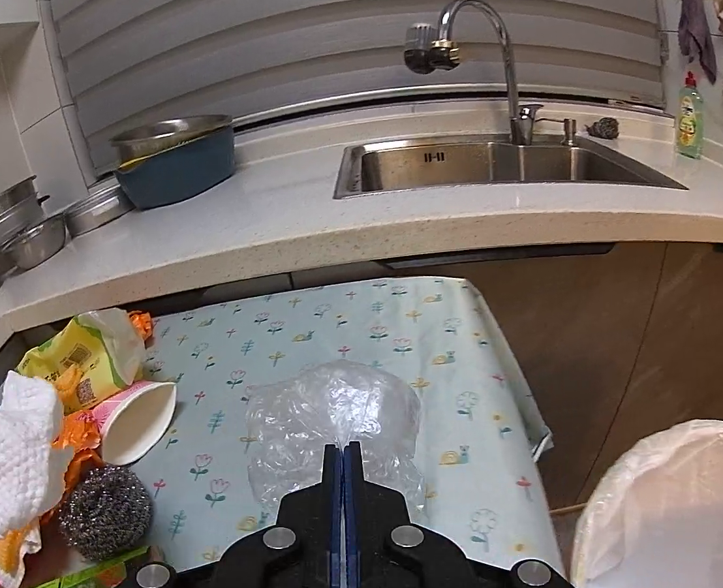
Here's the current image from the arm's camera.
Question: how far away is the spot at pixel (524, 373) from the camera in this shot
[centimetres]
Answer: I'd estimate 55.4 centimetres.

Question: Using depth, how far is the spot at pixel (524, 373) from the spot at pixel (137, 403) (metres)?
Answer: Roughly 0.502 metres.

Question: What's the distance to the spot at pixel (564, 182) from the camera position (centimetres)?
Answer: Maybe 50.1 centimetres.

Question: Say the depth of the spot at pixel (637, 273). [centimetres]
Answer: Its depth is about 46.3 centimetres.

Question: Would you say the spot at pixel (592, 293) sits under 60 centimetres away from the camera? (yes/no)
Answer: Yes

